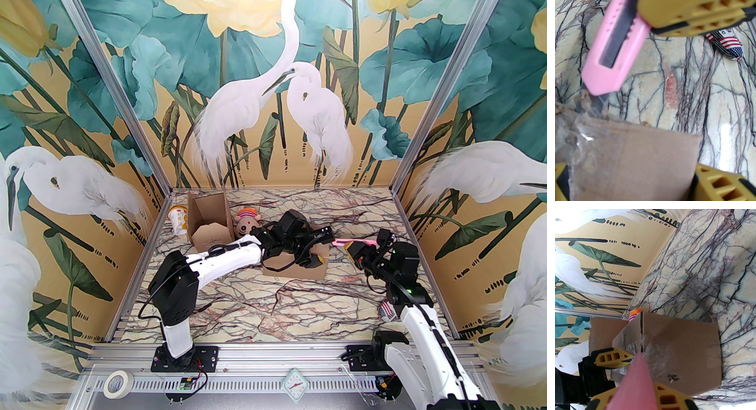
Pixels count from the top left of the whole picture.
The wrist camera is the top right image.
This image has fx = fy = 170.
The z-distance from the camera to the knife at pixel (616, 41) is 8.2 centimetres.
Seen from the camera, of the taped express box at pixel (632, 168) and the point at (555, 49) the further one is the point at (555, 49).
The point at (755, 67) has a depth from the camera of 30.7 centimetres.
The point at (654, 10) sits 7.1 centimetres from the camera.
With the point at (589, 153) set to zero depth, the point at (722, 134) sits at 17.5 centimetres.
